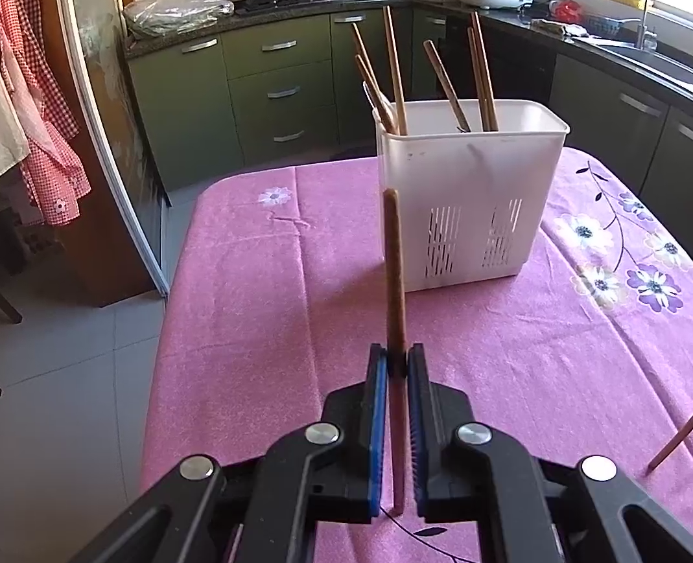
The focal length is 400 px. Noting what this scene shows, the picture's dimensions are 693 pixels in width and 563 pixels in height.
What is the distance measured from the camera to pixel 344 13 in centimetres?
143.7

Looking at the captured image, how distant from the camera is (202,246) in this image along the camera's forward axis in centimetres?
43.4

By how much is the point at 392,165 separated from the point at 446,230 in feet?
0.257

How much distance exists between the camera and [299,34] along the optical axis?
1.446 m

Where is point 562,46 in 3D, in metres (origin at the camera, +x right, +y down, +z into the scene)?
(0.601, -0.672, 0.872)

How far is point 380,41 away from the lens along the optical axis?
1.576 meters

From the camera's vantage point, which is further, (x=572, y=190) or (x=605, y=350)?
(x=572, y=190)

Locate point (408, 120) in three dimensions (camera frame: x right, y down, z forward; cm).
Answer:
(4.7, -12.6, 29.1)

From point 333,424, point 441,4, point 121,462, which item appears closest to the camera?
point 333,424

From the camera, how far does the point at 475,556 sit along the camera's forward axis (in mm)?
201

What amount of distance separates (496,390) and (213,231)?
1.145 feet

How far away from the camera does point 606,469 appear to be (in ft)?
0.201

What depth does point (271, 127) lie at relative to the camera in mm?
1723

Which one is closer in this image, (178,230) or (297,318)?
(297,318)

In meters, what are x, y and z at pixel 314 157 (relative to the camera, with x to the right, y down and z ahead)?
(-0.167, -0.613, 1.924)

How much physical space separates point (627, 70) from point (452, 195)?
87.3 centimetres

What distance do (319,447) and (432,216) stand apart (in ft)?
0.798

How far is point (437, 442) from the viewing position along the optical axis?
0.081m

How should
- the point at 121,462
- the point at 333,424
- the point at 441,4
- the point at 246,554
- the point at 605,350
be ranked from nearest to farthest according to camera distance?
the point at 246,554, the point at 333,424, the point at 605,350, the point at 121,462, the point at 441,4

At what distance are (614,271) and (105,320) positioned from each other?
1.571 metres

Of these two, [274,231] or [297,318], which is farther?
[274,231]

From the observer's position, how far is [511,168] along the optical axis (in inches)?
10.57

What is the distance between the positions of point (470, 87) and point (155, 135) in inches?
52.62
